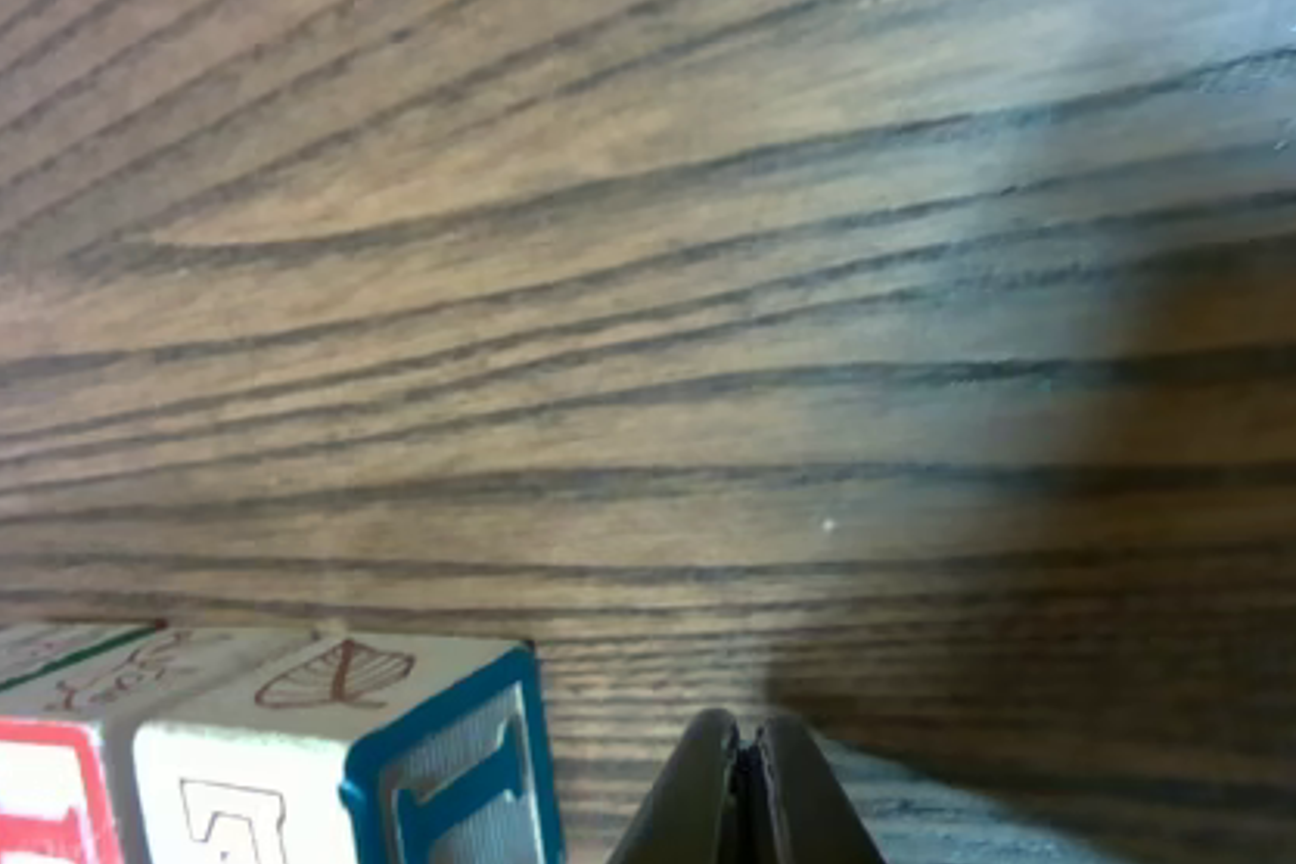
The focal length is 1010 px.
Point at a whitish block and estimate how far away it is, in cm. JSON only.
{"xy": [349, 797], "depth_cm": 9.4}
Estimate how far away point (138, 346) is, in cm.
14.0
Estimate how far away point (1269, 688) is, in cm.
8.7
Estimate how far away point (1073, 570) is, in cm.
9.2
